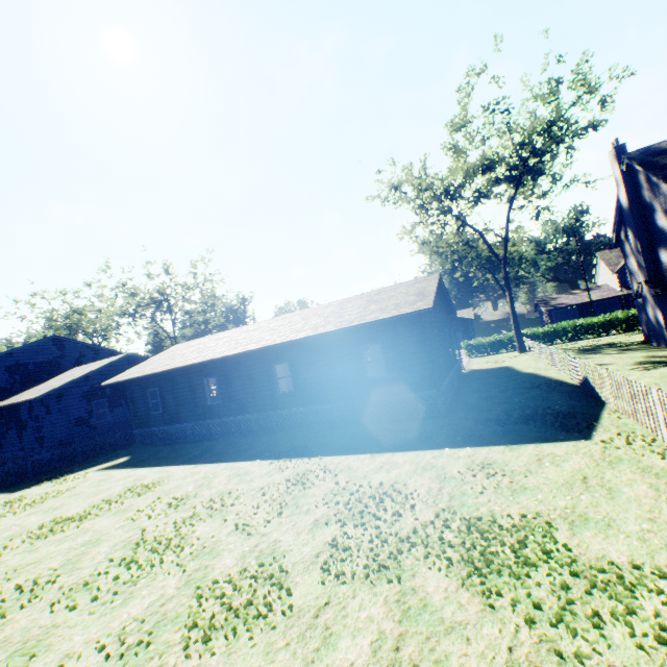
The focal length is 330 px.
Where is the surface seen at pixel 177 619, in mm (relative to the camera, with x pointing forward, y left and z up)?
(5090, 2378, -4366)

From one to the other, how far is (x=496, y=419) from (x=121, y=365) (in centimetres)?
2640

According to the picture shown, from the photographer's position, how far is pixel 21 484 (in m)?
17.8

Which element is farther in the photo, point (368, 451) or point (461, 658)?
point (368, 451)

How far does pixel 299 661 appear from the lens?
397 centimetres

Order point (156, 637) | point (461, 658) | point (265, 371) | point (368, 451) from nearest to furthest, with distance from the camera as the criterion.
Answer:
point (461, 658) → point (156, 637) → point (368, 451) → point (265, 371)

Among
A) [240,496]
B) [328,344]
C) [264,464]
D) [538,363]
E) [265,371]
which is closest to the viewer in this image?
[240,496]

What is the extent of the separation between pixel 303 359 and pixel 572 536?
1294 centimetres

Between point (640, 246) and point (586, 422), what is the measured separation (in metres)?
16.2

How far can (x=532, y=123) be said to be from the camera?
24.6 meters

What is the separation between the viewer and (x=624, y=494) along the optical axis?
19.5 ft

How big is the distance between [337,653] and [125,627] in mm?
3465

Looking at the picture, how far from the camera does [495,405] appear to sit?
45.5 feet

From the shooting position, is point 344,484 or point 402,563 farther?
point 344,484

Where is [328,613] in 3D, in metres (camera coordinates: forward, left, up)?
(4.61, 0.06, -3.86)

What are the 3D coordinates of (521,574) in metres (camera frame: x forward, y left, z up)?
(4.57, -2.58, -3.31)

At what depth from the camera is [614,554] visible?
4.61 meters

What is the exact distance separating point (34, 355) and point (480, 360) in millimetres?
40597

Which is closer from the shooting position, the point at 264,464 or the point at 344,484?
the point at 344,484

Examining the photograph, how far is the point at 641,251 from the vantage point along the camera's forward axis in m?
19.5

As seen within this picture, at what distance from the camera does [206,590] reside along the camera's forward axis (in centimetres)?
564

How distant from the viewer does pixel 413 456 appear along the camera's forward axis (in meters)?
9.93

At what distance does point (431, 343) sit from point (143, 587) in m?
12.7
